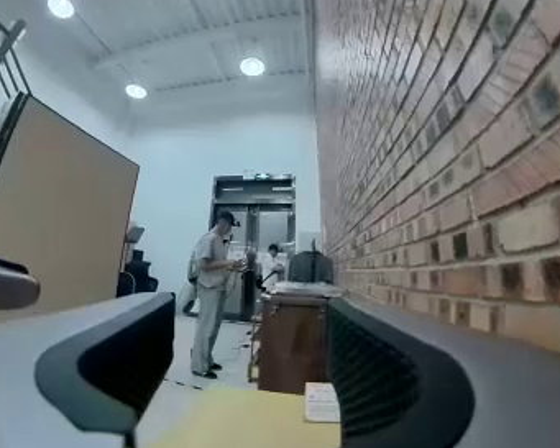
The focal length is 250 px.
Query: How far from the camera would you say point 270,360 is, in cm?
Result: 115.9 centimeters.
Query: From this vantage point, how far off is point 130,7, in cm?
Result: 315.8 centimeters.
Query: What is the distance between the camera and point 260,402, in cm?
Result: 77.5 centimeters.
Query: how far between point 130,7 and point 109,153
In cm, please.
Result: 463.4 centimeters.
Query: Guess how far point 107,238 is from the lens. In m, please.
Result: 1.301 meters.
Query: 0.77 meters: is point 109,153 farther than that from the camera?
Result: Yes.
